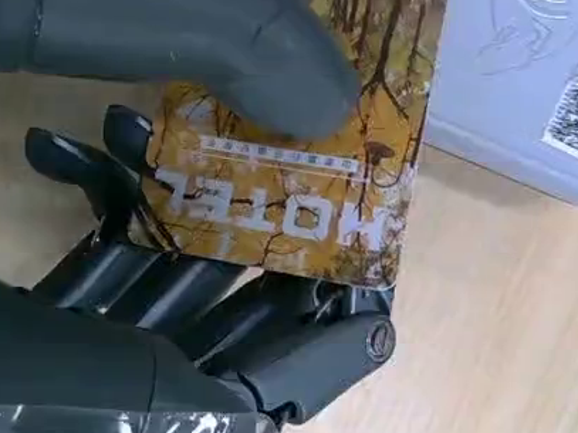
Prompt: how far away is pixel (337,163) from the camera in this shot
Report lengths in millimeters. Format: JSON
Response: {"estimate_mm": 142}

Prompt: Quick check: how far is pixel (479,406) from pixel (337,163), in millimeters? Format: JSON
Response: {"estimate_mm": 125}

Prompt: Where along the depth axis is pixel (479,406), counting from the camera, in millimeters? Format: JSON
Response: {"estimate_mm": 218}

